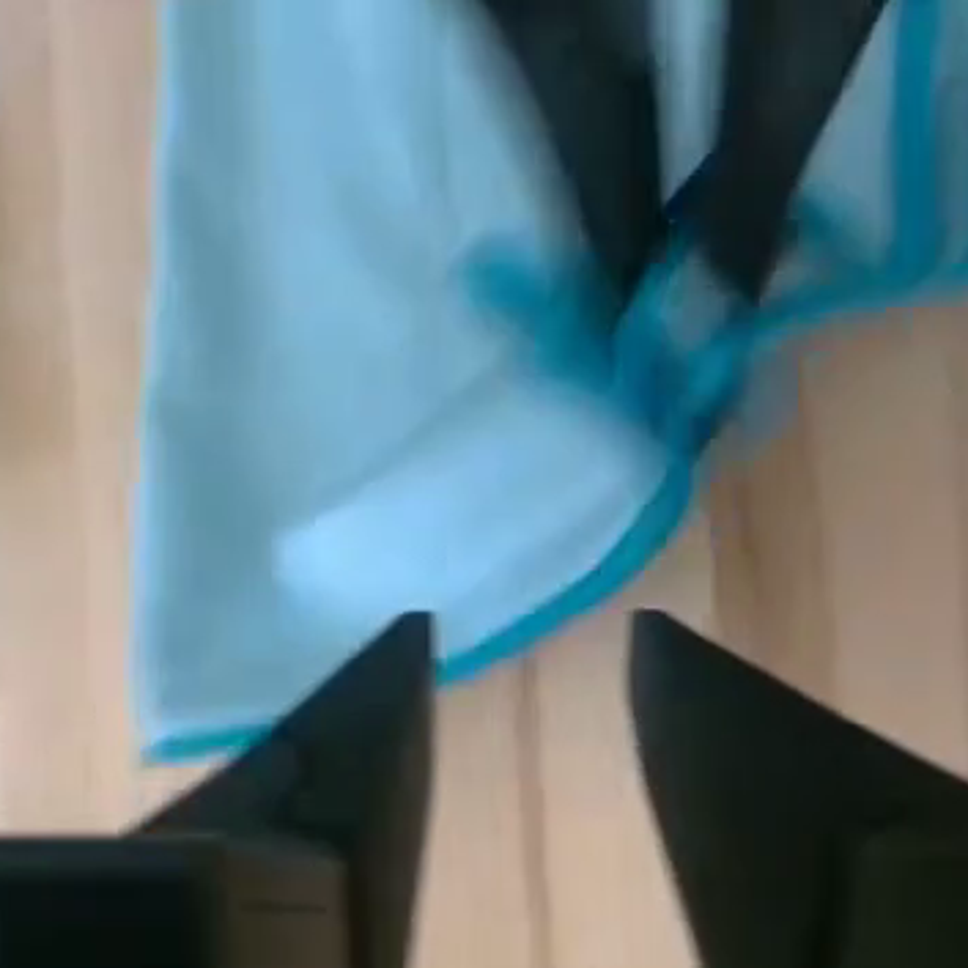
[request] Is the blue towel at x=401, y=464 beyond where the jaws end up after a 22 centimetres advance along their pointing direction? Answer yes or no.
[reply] no
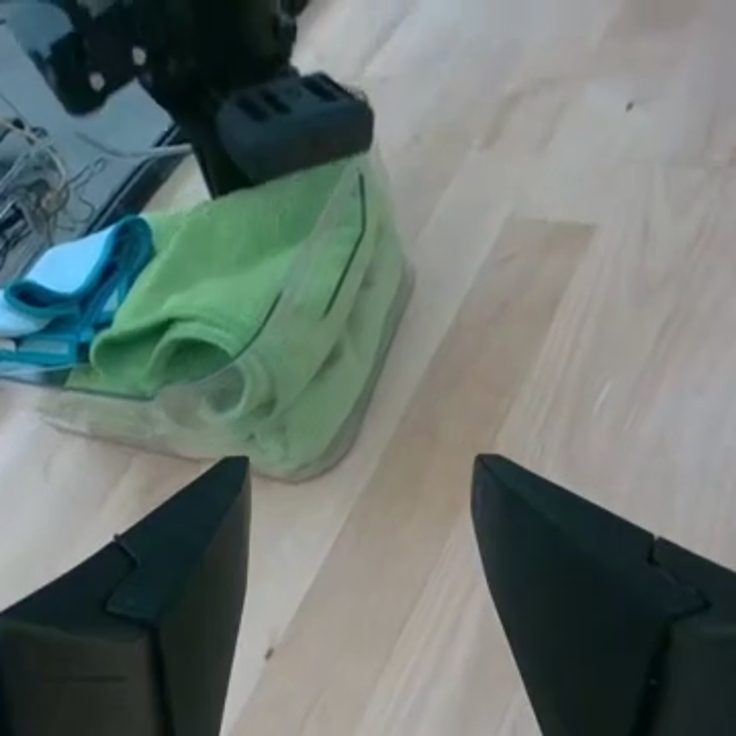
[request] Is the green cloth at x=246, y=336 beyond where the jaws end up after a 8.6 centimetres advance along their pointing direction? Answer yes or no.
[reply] yes
